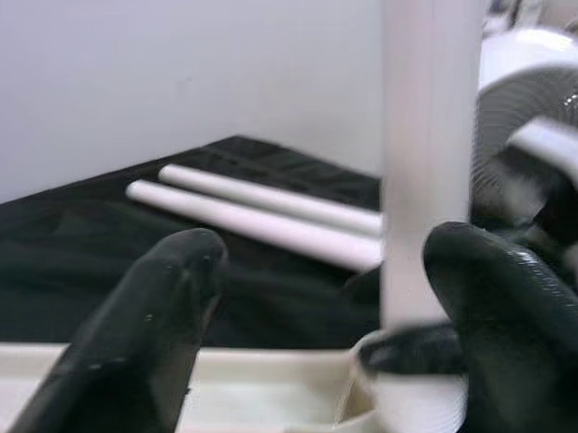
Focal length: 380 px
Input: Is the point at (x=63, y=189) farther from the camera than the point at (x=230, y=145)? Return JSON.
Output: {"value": false}
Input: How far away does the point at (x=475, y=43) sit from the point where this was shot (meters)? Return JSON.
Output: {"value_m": 0.138}
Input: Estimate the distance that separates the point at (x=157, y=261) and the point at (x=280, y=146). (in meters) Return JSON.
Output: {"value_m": 0.786}
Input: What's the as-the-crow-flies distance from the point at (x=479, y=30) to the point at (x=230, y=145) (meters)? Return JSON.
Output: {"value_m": 0.743}
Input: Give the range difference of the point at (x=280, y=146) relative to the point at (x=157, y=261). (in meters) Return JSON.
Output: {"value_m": 0.769}
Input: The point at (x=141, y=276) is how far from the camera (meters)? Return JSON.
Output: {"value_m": 0.071}
